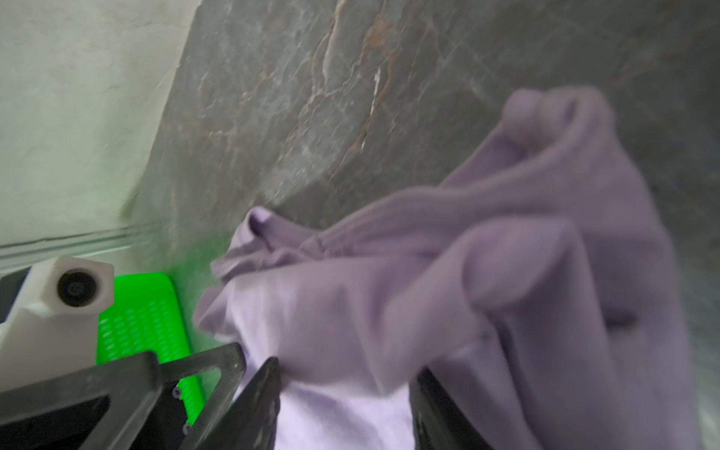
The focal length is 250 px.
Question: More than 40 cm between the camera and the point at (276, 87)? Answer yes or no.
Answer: no

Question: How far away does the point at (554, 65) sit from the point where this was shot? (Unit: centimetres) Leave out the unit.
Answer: 7.6

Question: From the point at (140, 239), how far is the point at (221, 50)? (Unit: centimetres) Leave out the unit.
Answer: 39.8

